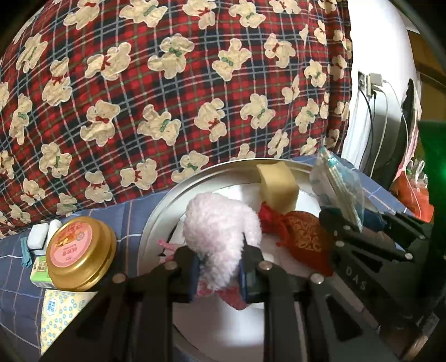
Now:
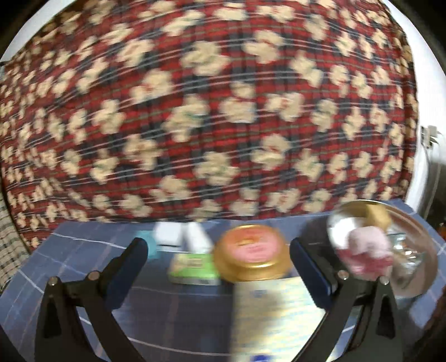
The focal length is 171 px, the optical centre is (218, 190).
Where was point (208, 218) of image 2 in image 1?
[73, 211]
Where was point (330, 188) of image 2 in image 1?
[205, 149]
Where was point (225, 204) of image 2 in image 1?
[78, 194]
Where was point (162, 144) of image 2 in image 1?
[10, 151]
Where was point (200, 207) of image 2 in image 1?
[59, 202]
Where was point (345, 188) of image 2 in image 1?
[232, 145]
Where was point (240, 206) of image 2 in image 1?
[92, 193]
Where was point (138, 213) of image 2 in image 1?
[24, 220]
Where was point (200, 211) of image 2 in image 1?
[61, 206]
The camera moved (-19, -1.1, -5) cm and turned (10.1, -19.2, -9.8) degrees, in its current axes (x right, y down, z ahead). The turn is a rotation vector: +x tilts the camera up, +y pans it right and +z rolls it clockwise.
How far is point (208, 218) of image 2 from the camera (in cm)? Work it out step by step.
Match in image 1: (73, 211)
Lens distortion: too large to triangulate
Depth ≈ 38.4 cm
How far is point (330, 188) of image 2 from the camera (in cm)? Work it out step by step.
Match in image 1: (205, 149)
Lens distortion: too large to triangulate
Depth ≈ 36.3 cm
